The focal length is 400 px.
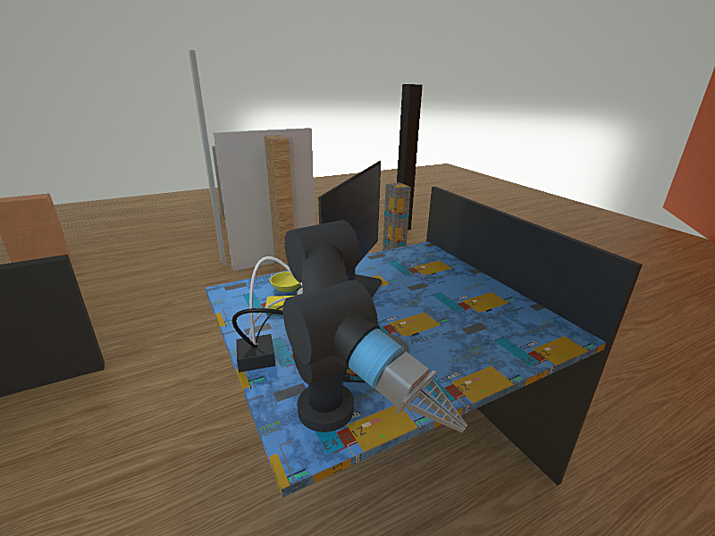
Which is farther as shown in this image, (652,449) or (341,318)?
(652,449)

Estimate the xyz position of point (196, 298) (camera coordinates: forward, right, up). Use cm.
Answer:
(273.6, -111.7, -21.3)

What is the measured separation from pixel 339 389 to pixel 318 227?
15.40 inches

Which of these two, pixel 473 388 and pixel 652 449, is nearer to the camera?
pixel 473 388

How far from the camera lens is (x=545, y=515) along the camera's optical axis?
1.423 meters

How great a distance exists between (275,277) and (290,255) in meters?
0.771

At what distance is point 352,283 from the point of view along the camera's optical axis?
0.622 metres

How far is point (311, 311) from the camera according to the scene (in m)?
0.560

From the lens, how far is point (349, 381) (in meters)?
1.058

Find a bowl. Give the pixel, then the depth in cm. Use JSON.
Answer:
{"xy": [284, 281], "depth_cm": 154.0}

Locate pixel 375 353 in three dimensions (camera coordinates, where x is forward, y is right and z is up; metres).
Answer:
(0.547, 0.025, -0.118)

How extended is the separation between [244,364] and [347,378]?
11.20 inches

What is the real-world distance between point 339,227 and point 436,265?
102.7 cm

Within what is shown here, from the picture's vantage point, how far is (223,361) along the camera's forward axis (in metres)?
2.152

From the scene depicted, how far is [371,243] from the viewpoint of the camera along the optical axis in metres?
1.611

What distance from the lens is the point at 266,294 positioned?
147.2 cm

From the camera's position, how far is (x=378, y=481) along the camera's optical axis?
1535 mm

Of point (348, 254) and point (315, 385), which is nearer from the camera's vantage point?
point (348, 254)
